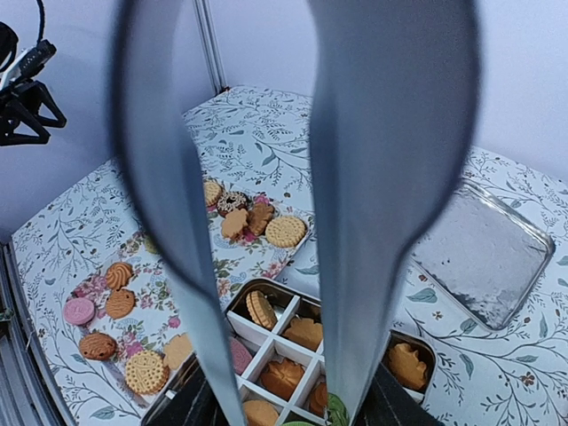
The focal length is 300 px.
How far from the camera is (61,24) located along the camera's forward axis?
427 mm

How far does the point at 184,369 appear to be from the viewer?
0.720 feet

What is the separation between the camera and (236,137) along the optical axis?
579mm

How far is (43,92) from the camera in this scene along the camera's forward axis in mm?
322

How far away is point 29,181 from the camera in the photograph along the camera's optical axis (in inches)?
19.83

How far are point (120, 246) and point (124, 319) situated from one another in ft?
0.378

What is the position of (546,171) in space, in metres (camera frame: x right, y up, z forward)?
(0.488, 0.074, 0.415)

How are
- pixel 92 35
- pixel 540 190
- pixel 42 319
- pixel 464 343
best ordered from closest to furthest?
pixel 464 343, pixel 42 319, pixel 540 190, pixel 92 35

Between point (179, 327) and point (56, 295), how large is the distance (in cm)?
22.3

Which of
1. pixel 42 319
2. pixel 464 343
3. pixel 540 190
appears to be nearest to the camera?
pixel 464 343

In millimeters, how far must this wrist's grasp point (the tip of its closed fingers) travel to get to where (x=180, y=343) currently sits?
219

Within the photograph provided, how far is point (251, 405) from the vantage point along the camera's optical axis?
7.91 inches

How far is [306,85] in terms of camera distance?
26.12 inches

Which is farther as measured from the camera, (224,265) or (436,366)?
(224,265)

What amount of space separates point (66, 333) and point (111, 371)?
11.2 centimetres

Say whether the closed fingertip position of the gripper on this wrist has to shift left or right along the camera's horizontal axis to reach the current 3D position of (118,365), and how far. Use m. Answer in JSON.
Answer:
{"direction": "left", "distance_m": 0.181}

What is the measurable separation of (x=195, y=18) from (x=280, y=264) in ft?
2.315

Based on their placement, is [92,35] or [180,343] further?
[92,35]

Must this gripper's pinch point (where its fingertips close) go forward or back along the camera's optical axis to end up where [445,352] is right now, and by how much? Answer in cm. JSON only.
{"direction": "forward", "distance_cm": 14.9}

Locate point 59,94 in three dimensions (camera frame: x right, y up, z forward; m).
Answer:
(-0.491, 0.253, 0.496)

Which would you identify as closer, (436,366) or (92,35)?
(436,366)

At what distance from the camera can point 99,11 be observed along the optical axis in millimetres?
481

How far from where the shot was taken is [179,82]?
0.728 metres

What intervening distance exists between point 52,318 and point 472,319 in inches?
20.37

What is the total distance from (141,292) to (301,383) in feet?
0.753

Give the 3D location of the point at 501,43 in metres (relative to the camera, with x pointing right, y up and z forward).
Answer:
(0.352, 0.272, 0.350)

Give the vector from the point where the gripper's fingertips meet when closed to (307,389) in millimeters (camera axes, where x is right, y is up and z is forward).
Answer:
(16, -84, 111)
